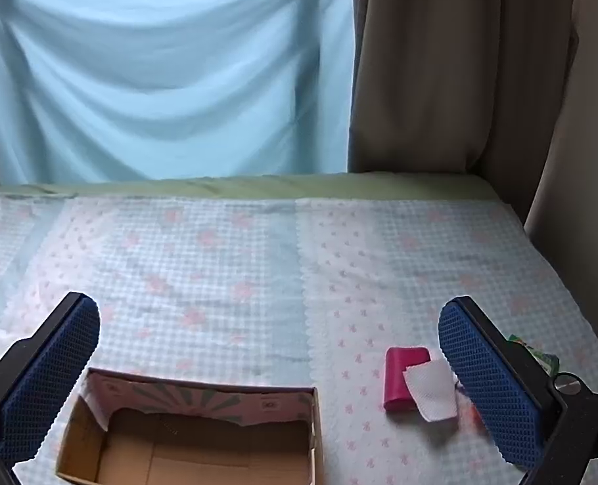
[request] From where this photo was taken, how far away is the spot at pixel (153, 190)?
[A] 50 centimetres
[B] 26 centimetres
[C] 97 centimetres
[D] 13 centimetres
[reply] C
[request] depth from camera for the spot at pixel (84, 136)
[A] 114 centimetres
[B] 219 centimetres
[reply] A
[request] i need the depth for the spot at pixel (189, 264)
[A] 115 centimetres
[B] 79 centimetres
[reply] B
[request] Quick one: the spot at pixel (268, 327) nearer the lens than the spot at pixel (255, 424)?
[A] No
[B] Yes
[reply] A
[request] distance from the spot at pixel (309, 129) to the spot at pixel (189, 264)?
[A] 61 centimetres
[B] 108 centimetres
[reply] A
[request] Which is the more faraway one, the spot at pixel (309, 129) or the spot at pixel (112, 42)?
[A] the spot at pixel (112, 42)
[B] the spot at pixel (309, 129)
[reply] B
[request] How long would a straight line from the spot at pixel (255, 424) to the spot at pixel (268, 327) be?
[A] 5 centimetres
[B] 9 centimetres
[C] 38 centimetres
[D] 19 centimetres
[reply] D
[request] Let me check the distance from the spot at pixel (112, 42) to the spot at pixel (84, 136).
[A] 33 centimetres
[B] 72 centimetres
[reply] A
